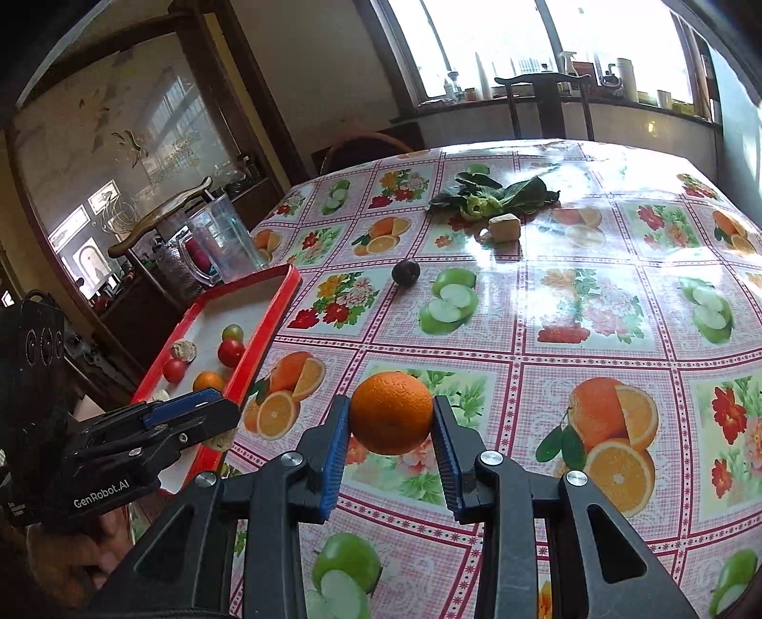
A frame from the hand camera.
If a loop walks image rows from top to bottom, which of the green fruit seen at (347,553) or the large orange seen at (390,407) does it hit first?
The large orange.
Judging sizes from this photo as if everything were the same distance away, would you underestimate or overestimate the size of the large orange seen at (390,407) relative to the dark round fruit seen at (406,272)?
Overestimate.
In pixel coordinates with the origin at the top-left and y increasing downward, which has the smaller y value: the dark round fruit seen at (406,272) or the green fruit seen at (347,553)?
The dark round fruit.
